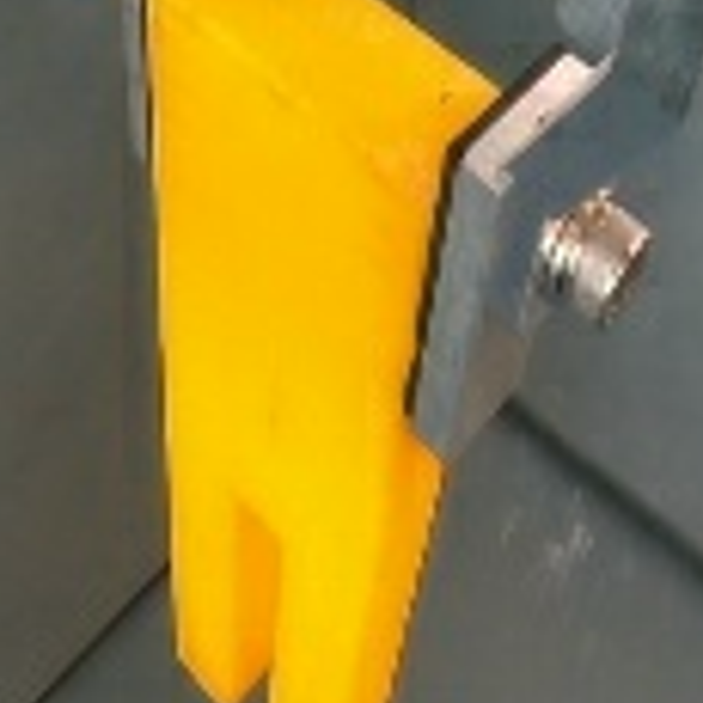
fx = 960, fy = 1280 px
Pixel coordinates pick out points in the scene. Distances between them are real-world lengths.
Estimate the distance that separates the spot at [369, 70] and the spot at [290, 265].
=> 24 millimetres.
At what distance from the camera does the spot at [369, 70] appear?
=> 130 millimetres.
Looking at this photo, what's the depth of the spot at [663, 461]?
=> 482 millimetres.
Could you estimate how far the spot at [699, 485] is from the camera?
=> 475 millimetres.
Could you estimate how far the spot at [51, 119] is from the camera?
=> 422 millimetres.
